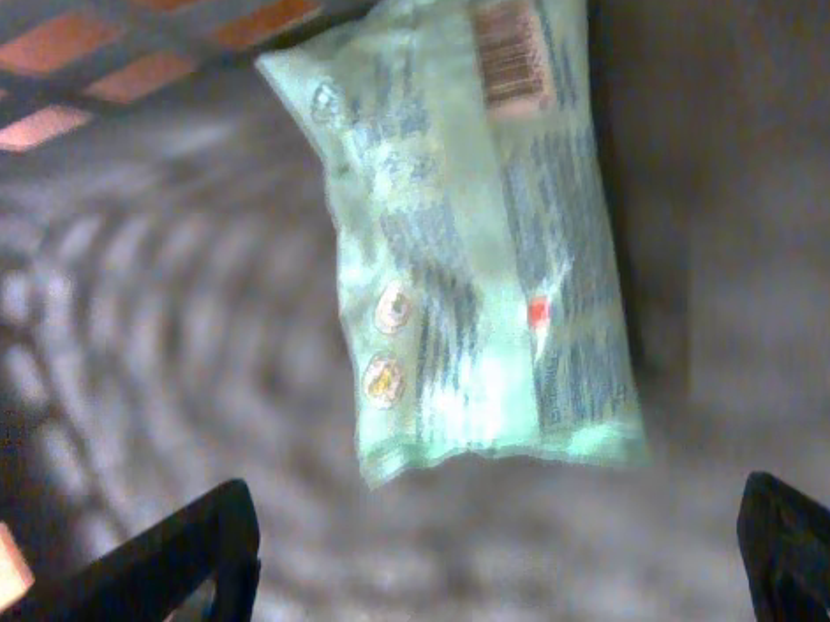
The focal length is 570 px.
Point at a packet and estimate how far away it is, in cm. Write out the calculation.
Position in the image: (497, 251)
Endpoints: (339, 250), (605, 214)
Apparent size = sqrt((605 - 339)**2 + (250 - 214)**2) = 268 px
Actual size ~ 6.8 cm
Depth = focal length * actual size / apparent size = 570 * 6.8 / 268 = 14.5 cm
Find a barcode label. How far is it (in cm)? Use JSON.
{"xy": [506, 22], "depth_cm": 12.9}
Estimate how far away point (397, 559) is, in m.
0.19
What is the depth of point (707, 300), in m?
0.16
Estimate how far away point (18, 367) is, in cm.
19.1
